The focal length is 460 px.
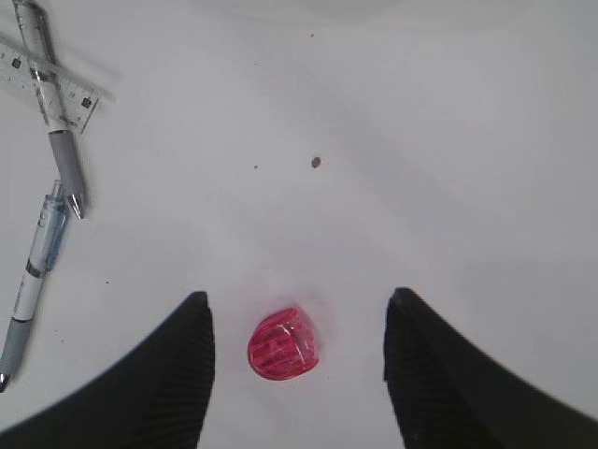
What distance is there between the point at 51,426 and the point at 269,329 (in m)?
0.22

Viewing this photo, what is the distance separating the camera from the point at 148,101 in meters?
0.29

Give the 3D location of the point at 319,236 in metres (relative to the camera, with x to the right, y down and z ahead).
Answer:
(0.011, 0.018, 0.284)

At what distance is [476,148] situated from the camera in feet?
0.88

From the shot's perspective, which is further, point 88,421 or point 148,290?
point 148,290

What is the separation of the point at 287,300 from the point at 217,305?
46 millimetres

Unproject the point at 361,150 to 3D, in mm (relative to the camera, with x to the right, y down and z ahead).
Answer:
(36, -34, 276)

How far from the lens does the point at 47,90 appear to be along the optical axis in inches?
11.08

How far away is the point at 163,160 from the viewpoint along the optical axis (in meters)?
0.29

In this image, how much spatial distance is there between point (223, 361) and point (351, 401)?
0.09 m

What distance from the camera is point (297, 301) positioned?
0.950 feet

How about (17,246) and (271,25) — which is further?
(17,246)

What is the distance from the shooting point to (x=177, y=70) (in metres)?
0.28

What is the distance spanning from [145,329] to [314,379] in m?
0.12

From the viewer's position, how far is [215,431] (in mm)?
304

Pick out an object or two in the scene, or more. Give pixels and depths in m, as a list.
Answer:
- red sharpener [283, 344]: 0.278 m

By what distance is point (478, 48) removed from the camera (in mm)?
264

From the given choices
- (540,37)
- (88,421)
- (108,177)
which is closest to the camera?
(88,421)
